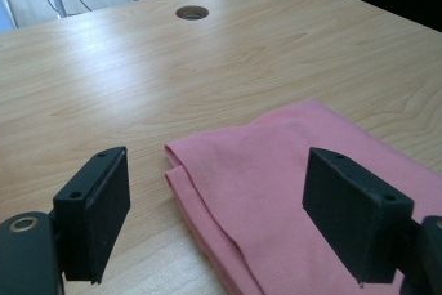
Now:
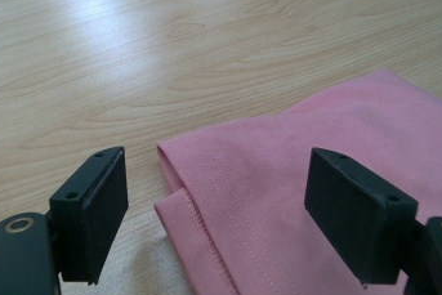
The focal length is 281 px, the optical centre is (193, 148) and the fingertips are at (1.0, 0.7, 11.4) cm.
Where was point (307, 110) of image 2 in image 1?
[259, 123]
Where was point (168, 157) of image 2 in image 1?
[172, 150]
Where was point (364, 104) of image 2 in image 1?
[296, 120]
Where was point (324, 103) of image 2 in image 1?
[270, 119]
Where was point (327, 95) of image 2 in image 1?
[273, 115]
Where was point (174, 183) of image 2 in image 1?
[176, 164]
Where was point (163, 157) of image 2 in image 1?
[168, 151]
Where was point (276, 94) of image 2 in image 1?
[242, 115]
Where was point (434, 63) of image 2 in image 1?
[349, 95]
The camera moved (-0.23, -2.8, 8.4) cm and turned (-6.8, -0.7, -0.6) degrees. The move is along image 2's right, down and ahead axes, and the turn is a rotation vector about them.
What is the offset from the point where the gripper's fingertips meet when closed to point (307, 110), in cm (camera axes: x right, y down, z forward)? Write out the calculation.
Same point in image 1: (259, 123)
Lens distortion: small
With the camera's turn undone = (259, 123) rotated by (6.8, 0.7, 0.6) degrees = (264, 89)
Disparity in x = 264 - 307 = -43 px
Pixels from centre = 264 - 193 = 71 px
Depth = (focal length * move right - pixels from centre * move ahead) / disparity = (281 * (-0.23) - 71 * 8.4) / (-43) = (-64.63 - 596.4) / (-43) = -661.03 / (-43) = 15.4 cm
Right of the camera = (x - centre x) * depth / focal length = (307 - 193) * 15.4 / 281 = 6.2 cm
Down from the camera = (y - centre y) * depth / focal length = (110 - 148) * 15.4 / 281 = -2.1 cm
From the fingertips = (right, down, depth) - fingertips = (6.2, -2.1, 15.4) - (1.0, 0.7, 11.4) = (5.2, -2.8, 4.0) cm
Between the fingers? no
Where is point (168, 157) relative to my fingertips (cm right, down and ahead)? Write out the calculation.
Same point in image 1: (172, 150)
Lens distortion: small
With the camera's turn undone = (172, 150) rotated by (6.8, 0.7, 0.6) degrees = (175, 116)
Disparity in y = 116 - 157 = -41 px
Pixels from centre = 116 - 148 = -32 px
Depth = (focal length * move down - pixels from centre * move ahead) / disparity = (281 * (-2.8) - (-32) * 8.4) / (-41) = (-786.8 - (-268.8)) / (-41) = -518 / (-41) = 12.6 cm
Right of the camera = (x - centre x) * depth / focal length = (168 - 193) * 12.6 / 281 = -1.1 cm
Down from the camera = (y - centre y) * depth / focal length = (157 - 148) * 12.6 / 281 = 0.4 cm
From the fingertips = (right, down, depth) - fingertips = (-1.1, 0.4, 12.6) - (1.0, 0.7, 11.4) = (-2.1, -0.3, 1.2) cm
Between the fingers? maybe
